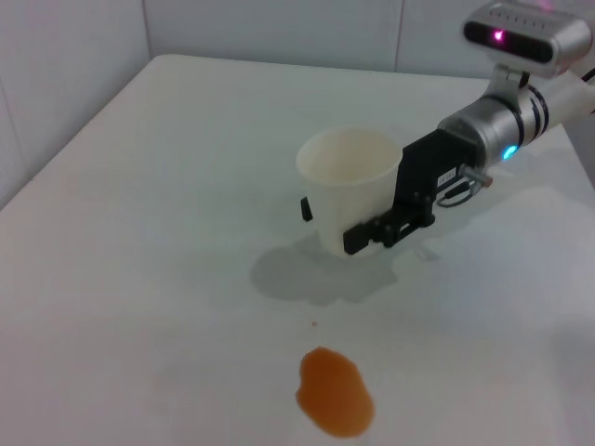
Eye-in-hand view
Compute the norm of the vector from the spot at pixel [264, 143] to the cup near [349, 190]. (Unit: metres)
about 0.293 m
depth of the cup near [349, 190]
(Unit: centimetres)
about 39.7 cm
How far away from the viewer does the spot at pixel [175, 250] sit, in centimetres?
about 50.9 cm
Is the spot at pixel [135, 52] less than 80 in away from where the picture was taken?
yes
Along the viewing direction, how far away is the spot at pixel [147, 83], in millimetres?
about 796 mm
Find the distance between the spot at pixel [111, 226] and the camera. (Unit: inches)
about 21.0 in
